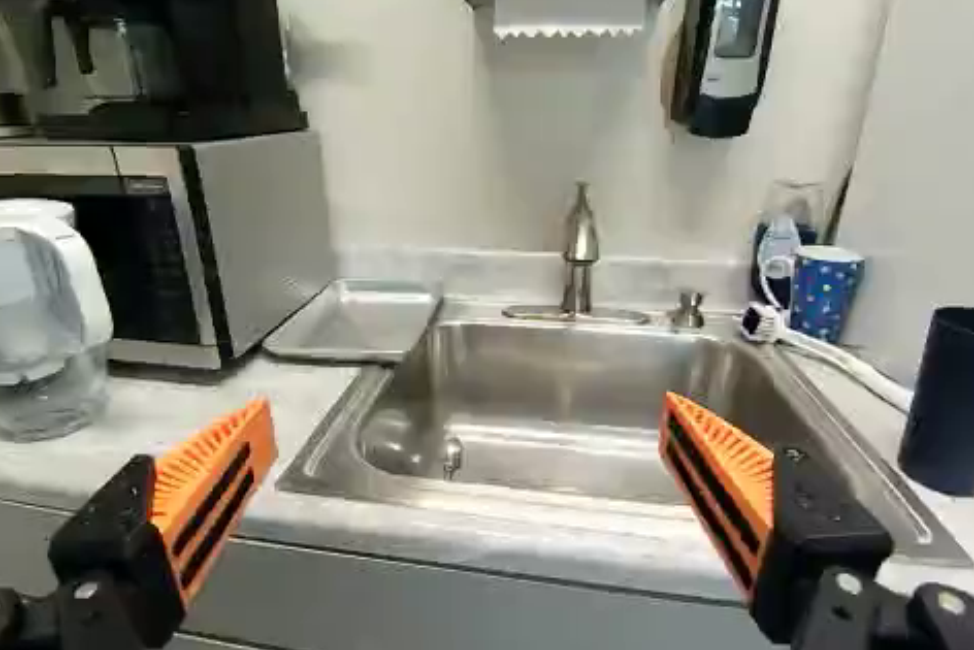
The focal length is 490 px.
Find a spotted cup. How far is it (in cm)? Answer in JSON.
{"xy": [828, 291], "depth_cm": 72.8}
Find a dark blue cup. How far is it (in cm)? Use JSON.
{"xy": [972, 403], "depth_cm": 43.1}
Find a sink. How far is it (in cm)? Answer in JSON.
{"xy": [558, 419], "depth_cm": 87.6}
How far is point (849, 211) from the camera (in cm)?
77.2
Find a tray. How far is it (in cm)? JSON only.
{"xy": [355, 322], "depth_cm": 84.8}
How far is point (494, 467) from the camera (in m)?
0.81
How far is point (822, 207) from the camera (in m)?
0.81
